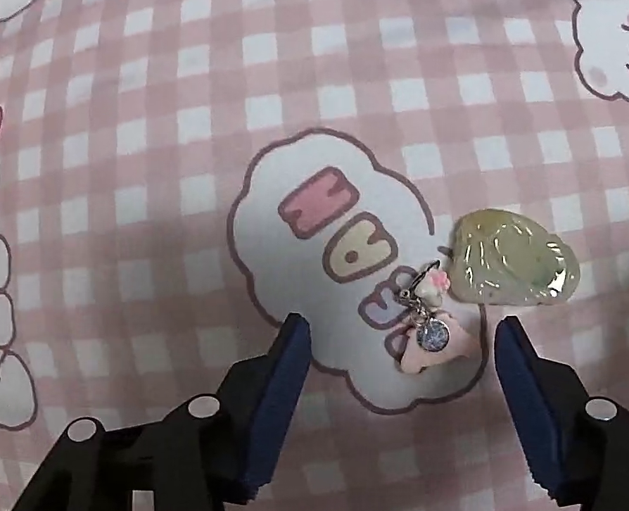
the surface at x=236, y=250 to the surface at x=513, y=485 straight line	12 centimeters
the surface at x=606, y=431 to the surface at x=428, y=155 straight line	10 centimeters
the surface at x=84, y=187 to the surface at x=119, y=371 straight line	6 centimeters
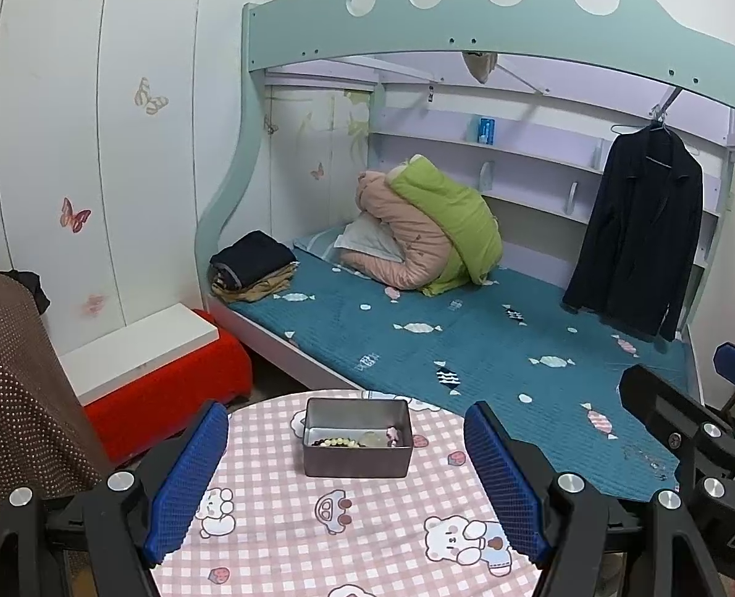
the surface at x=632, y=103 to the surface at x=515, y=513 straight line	185 centimeters
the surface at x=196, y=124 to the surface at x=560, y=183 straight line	160 centimeters
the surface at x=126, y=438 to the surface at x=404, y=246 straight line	131 centimeters
